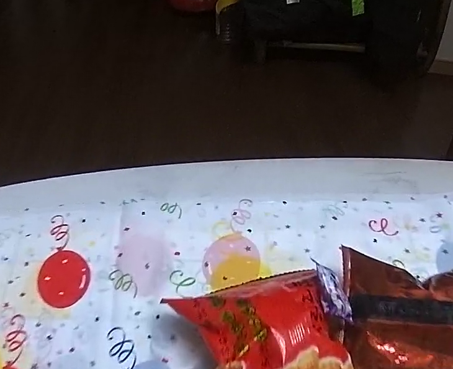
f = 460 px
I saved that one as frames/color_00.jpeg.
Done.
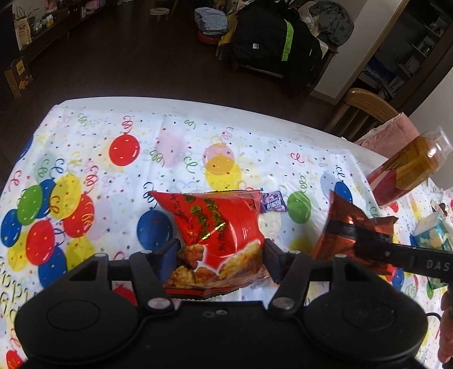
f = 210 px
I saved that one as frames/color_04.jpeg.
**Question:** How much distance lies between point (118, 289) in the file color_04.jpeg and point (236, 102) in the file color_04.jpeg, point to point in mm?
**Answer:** 1477

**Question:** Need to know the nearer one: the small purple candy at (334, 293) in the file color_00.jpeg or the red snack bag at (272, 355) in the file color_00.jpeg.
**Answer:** red snack bag

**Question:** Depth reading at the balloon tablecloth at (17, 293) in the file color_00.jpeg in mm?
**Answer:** 305

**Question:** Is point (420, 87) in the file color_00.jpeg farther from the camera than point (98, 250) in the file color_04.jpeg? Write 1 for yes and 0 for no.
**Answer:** 1

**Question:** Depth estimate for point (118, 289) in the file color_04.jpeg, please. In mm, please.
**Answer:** 170

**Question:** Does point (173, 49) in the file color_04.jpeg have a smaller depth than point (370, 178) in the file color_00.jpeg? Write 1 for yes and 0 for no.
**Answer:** 0

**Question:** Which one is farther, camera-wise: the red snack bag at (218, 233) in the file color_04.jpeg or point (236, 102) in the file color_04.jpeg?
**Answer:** point (236, 102) in the file color_04.jpeg

